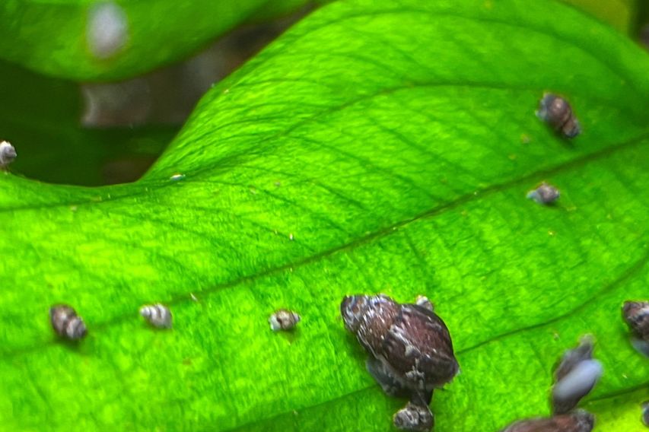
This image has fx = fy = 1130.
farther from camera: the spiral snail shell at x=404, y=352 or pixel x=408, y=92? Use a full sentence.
Of the spiral snail shell at x=404, y=352 and pixel x=408, y=92, the camera is farther from pixel x=408, y=92.
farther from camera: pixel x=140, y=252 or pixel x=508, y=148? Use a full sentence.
Of pixel x=140, y=252 and pixel x=508, y=148, the camera is farther from pixel x=508, y=148.
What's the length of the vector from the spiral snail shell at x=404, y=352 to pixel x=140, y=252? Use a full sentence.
distance from the spiral snail shell at x=404, y=352 to pixel x=140, y=252 is roughly 3.0 cm
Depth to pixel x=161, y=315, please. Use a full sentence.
From the lens, pixel x=161, y=315 is about 11.4 cm away.
